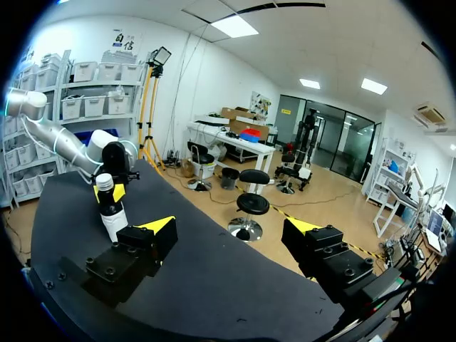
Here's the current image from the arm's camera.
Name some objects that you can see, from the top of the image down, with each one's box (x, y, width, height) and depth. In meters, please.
1. white storage bin: [121, 63, 20, 19]; 1.159 m
2. yellow tripod: [138, 66, 27, 110]; 1.979 m
3. white storage bin: [108, 95, 22, 20]; 1.183 m
4. white table: [187, 122, 88, 73]; 2.600 m
5. black trash can: [221, 167, 18, 23]; 2.135 m

